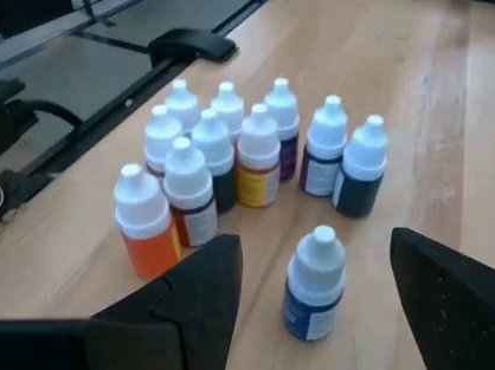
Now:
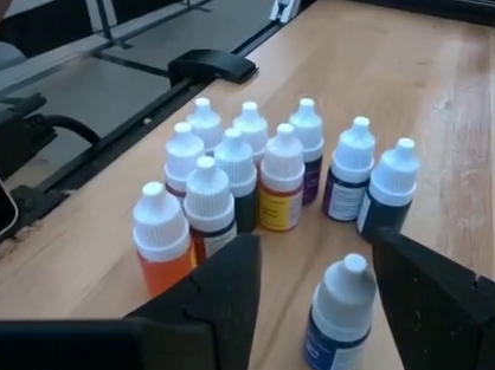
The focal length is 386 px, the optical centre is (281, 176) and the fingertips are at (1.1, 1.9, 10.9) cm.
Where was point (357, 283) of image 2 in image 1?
[326, 251]
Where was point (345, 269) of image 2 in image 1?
[315, 239]
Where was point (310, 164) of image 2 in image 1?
[287, 142]
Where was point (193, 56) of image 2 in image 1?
[174, 35]
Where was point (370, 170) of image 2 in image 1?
[342, 147]
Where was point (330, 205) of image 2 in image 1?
[307, 180]
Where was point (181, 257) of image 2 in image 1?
[163, 233]
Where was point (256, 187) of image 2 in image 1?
[233, 165]
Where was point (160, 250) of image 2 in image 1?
[142, 227]
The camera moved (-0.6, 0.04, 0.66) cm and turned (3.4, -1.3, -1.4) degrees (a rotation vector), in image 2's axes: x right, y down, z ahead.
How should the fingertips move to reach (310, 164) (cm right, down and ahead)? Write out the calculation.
In image 1: (287, 142)
Lens distortion: small
Corrected for the turn = (287, 142) rotated by (-3.4, 1.3, 1.4) degrees = (296, 165)
Disparity in x = 296 - 310 = -14 px
Pixels from centre = 296 - 281 = 15 px
Depth = (focal length * move right - pixels from centre * move ahead) / disparity = (386 * (-0.6) - 15 * 0.66) / (-14) = (-231.6 - 9.9) / (-14) = -241.5 / (-14) = 17.2 cm
Right of the camera = (x - centre x) * depth / focal length = (310 - 281) * 17.2 / 386 = 1.3 cm
Down from the camera = (y - centre y) * depth / focal length = (164 - 176) * 17.2 / 386 = -0.5 cm
Offset = (right, down, depth) - fingertips = (1.3, -0.5, 17.2) - (1.1, 1.9, 10.9) = (0.2, -2.4, 6.3) cm
If I closed now, would that point be between the fingertips? no
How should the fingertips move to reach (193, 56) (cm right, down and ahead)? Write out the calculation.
In image 1: (174, 35)
Lens distortion: small
Corrected for the turn = (174, 35) rotated by (-3.4, 1.3, 1.4) degrees = (188, 59)
Disparity in x = 188 - 193 = -5 px, too small to triangulate
Depth by eye ≈ 28.3 cm
Right of the camera = (x - centre x) * depth / focal length = (193 - 281) * 28.3 / 386 = -6.5 cm
Down from the camera = (y - centre y) * depth / focal length = (56 - 176) * 28.3 / 386 = -8.8 cm
Offset = (right, down, depth) - fingertips = (-6.5, -8.8, 28.3) - (1.1, 1.9, 10.9) = (-7.6, -10.7, 17.4) cm
If I closed now, would that point be between the fingertips? no
